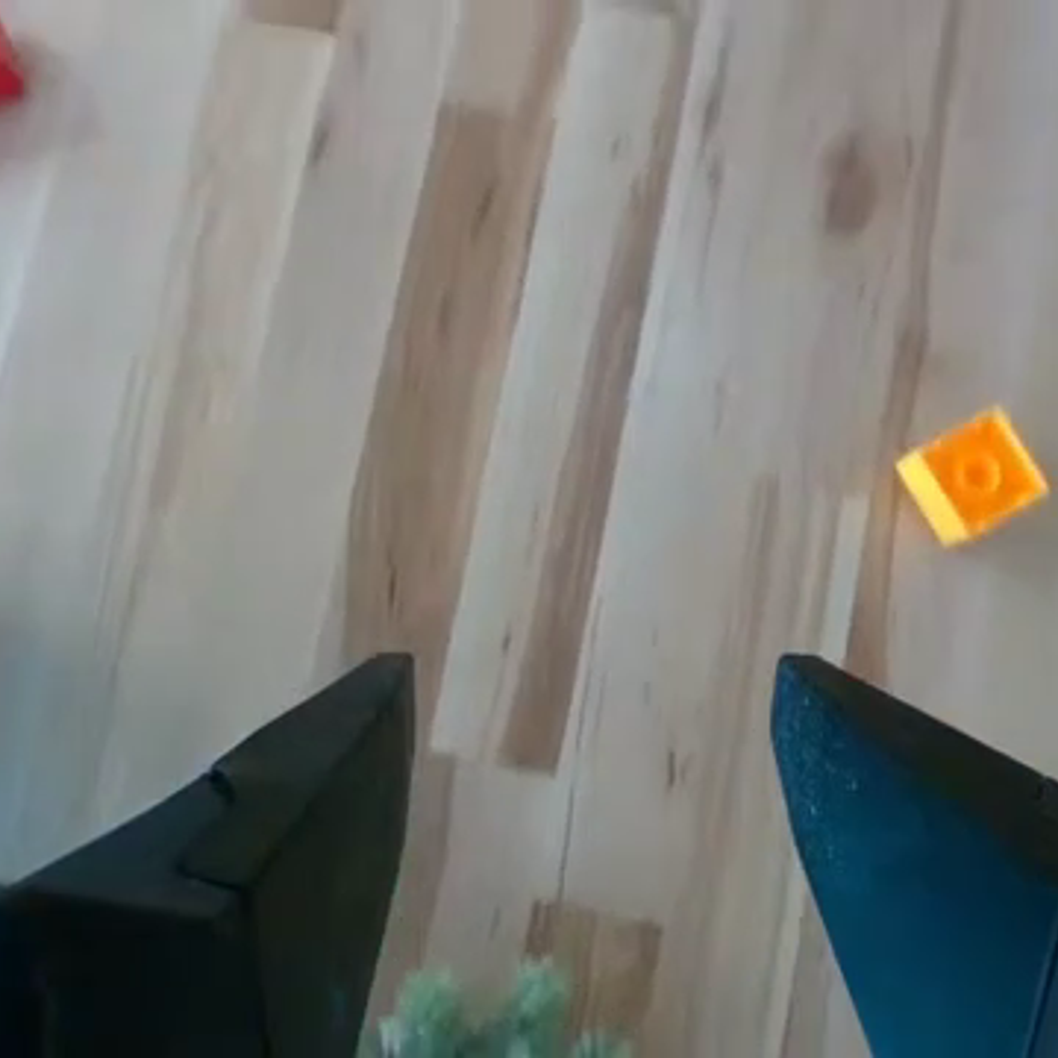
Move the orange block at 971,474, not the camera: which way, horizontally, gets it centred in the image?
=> Left.
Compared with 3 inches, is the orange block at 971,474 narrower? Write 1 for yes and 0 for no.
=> 1
